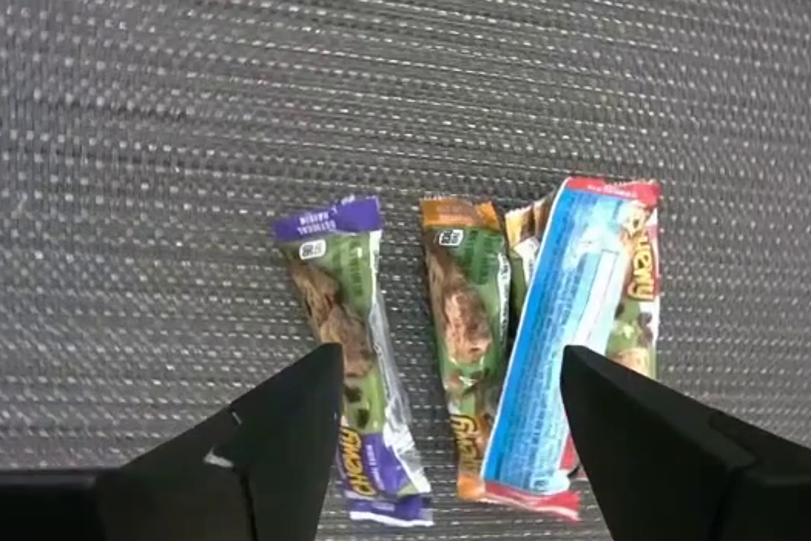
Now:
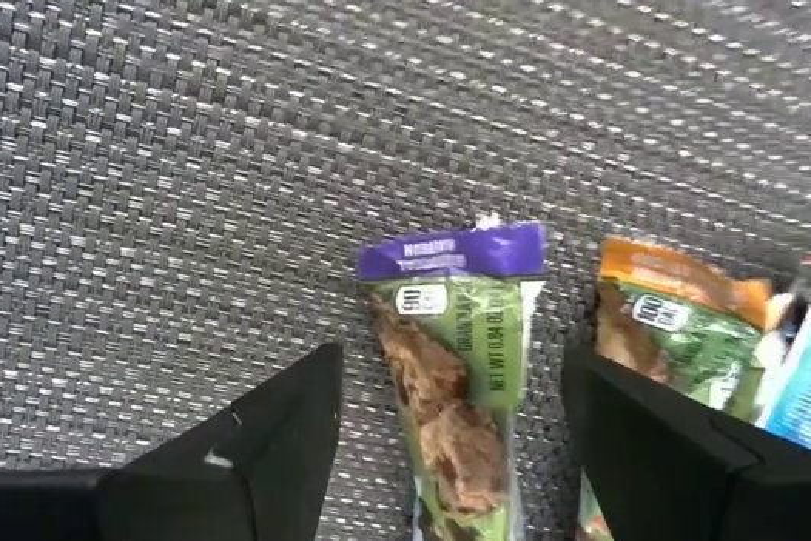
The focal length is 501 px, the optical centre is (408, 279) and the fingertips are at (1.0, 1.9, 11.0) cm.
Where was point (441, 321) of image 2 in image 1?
[324, 260]
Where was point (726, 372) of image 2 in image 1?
[497, 264]
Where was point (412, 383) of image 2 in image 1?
[311, 300]
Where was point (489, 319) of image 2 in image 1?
[350, 255]
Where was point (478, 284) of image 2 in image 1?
[344, 236]
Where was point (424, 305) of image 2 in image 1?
[314, 252]
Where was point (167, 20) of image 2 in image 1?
[130, 127]
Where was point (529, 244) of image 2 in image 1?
[371, 210]
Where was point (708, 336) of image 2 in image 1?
[475, 243]
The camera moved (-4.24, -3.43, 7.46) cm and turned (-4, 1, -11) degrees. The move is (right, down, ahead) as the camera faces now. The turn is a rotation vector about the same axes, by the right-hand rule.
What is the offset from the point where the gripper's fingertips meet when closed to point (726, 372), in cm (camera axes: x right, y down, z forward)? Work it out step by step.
In image 1: (497, 264)
Lens distortion: small
Without the rotation = (497, 264) rotated by (4, -1, 11) degrees = (493, 246)
Disparity in x = 493 − 726 = -233 px
Pixels from centre = 493 − 408 = 85 px
Depth = (focal length × move right − pixels from centre × move ahead) / disparity = (501 × (-4.24) − 85 × 7.46) / (-233) = (-2124.24 − 634.1) / (-233) = -2758.34 / (-233) = 11.8 cm
Right of the camera = (x − centre x) × depth / focal length = (726 − 408) × 11.8 / 501 = 7.5 cm
Down from the camera = (y − centre y) × depth / focal length = (372 − 279) × 11.8 / 501 = 2.2 cm
From the fingertips = (right, down, depth) − fingertips = (7.5, 2.2, 11.8) − (1.0, 1.9, 11.0) = (6.5, 0.3, 0.8) cm
Between the fingers? no
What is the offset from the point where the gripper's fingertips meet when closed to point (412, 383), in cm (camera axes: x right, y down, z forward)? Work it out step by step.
In image 1: (311, 300)
Lens distortion: small
Without the rotation = (311, 300) rotated by (4, -1, 11) degrees = (303, 245)
Disparity in y = 245 − 383 = -138 px
Pixels from centre = 245 − 279 = -34 px
Depth = (focal length × move down − pixels from centre × move ahead) / disparity = (501 × (-3.43) − (-34) × 7.46) / (-138) = (-1718.43 − (-253.64)) / (-138) = -1464.79 / (-138) = 10.6 cm
Right of the camera = (x − centre x) × depth / focal length = (412 − 408) × 10.6 / 501 = 0.1 cm
Down from the camera = (y − centre y) × depth / focal length = (383 − 279) × 10.6 / 501 = 2.2 cm
From the fingertips = (right, down, depth) − fingertips = (0.1, 2.2, 10.6) − (1.0, 1.9, 11.0) = (-0.9, 0.3, -0.4) cm
Between the fingers? yes
